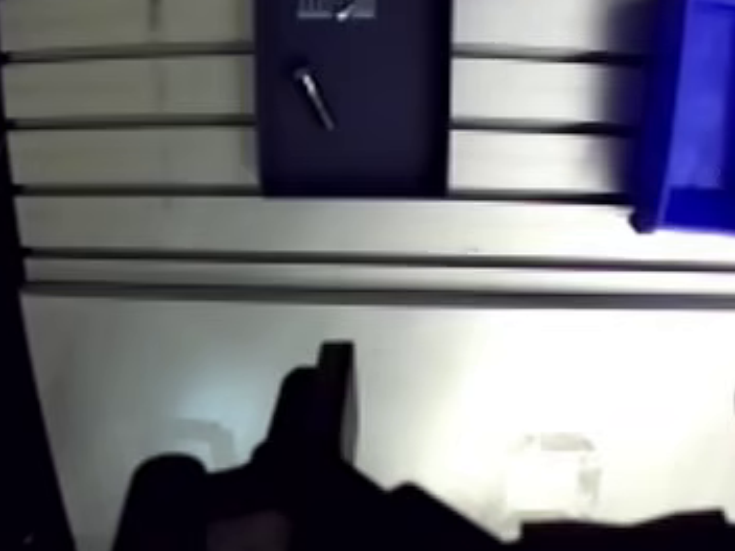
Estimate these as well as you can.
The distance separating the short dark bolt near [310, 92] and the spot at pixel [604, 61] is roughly 20.2 cm.
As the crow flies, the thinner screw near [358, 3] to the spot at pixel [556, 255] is 22.7 cm.
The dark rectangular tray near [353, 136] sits 53.6 cm from the camera.
